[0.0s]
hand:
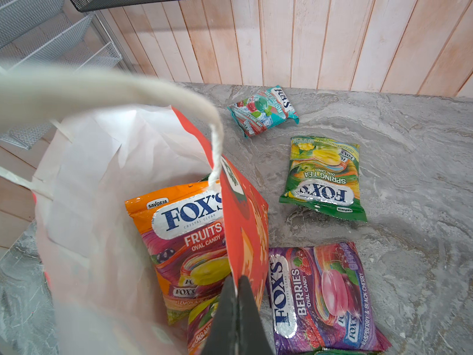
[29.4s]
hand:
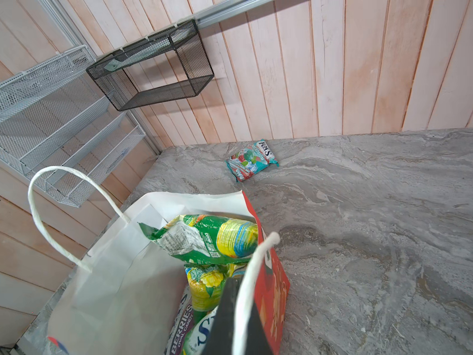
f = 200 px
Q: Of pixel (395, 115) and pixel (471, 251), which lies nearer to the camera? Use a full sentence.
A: Between pixel (395, 115) and pixel (471, 251), the one that comes first in depth is pixel (471, 251).
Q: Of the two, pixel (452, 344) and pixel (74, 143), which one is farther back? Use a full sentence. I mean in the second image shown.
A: For pixel (452, 344) versus pixel (74, 143), the deeper object is pixel (74, 143).
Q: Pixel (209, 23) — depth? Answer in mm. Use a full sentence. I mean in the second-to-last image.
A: The distance between the lens and pixel (209, 23) is 496 mm.
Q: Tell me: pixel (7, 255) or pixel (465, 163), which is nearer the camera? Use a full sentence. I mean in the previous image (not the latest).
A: Of pixel (7, 255) and pixel (465, 163), the one in front from the camera's view is pixel (465, 163).
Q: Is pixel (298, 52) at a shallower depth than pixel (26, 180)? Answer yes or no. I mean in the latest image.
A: Yes
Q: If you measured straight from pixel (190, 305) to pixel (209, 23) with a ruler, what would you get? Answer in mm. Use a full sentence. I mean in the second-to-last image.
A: A straight line from pixel (190, 305) to pixel (209, 23) would be 571 mm long.
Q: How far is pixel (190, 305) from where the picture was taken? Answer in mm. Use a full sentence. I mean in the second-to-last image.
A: The depth of pixel (190, 305) is 236 mm.
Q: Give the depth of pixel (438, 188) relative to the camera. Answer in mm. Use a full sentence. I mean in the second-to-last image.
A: The distance between the camera and pixel (438, 188) comes out to 338 mm.
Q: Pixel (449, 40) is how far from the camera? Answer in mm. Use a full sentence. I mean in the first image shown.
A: The camera is separated from pixel (449, 40) by 364 mm.
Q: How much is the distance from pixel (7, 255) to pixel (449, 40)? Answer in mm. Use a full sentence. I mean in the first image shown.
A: Taking depth into account, pixel (7, 255) and pixel (449, 40) are 1009 mm apart.
